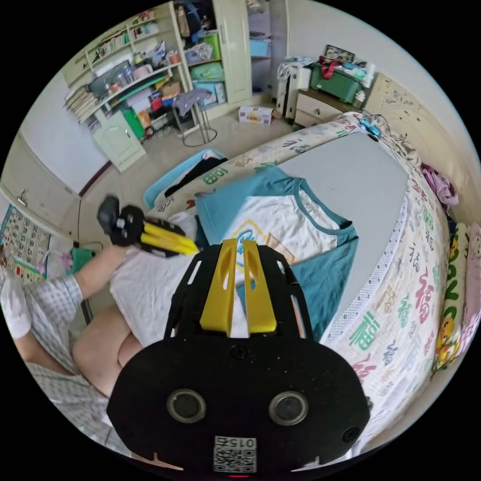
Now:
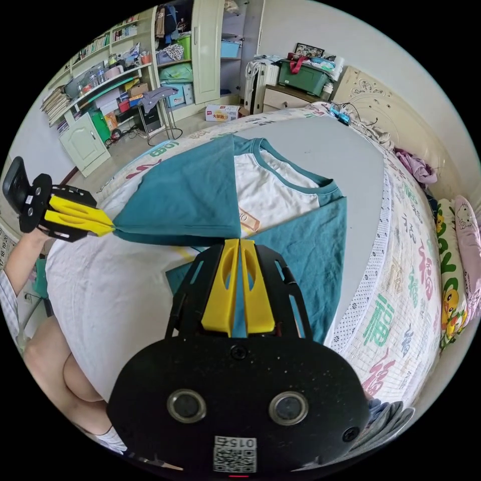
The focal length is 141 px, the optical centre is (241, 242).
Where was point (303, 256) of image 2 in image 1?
[318, 282]
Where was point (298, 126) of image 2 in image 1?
[331, 153]
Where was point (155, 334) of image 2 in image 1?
hidden
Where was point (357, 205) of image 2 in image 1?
[368, 242]
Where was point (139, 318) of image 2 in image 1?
hidden
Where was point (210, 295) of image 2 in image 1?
on the gripper
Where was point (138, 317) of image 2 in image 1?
hidden
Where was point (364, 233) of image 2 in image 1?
[367, 266]
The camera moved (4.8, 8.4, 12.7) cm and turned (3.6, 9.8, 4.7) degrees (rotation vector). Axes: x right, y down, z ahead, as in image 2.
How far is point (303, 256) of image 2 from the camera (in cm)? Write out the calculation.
Same point in image 1: (318, 282)
Lens distortion: too large to triangulate
Depth by eye ~ 20.5 cm
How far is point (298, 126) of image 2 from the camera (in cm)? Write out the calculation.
Same point in image 1: (331, 153)
Lens distortion: too large to triangulate
Depth by eye ~ 43.5 cm
